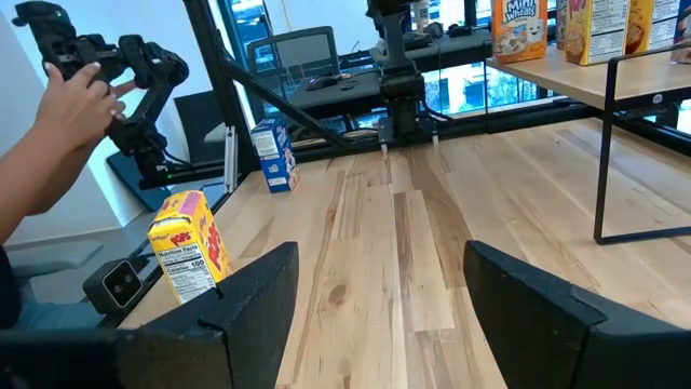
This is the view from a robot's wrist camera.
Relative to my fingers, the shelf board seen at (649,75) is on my right.
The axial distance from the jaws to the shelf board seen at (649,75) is 27 centimetres.
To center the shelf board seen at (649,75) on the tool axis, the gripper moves 28 centimetres to the right and 5 centimetres up.
